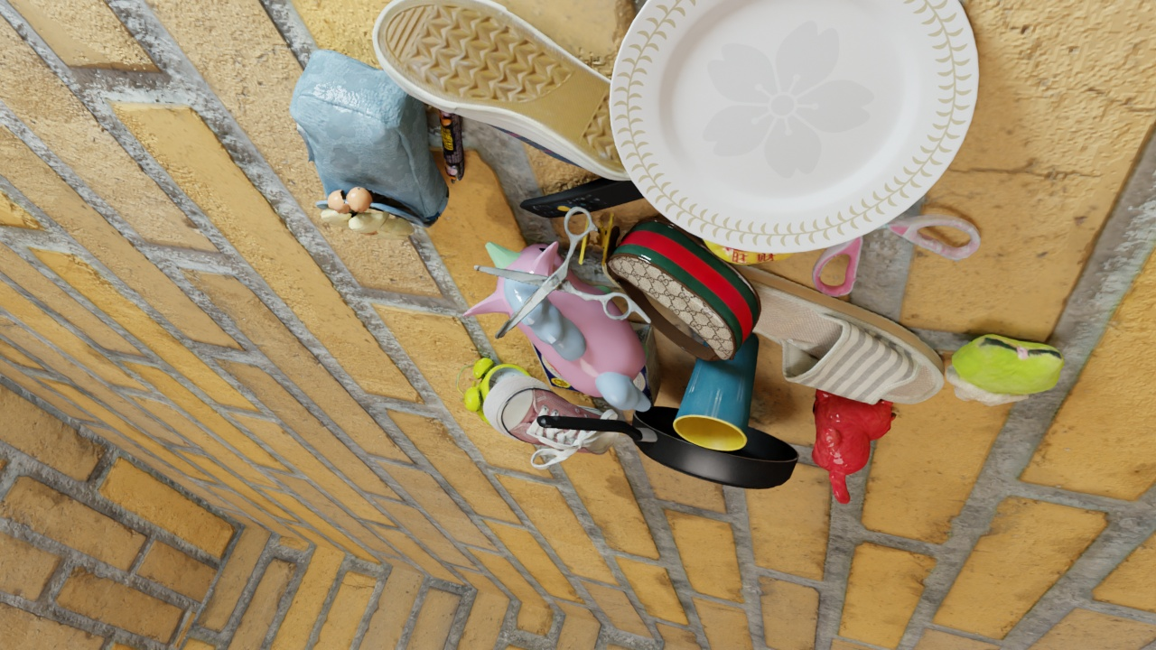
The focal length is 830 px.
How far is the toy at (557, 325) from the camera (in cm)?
84.6
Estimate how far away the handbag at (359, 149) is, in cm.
74.5
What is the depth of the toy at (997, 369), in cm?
79.3
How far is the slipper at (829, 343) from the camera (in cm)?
83.3
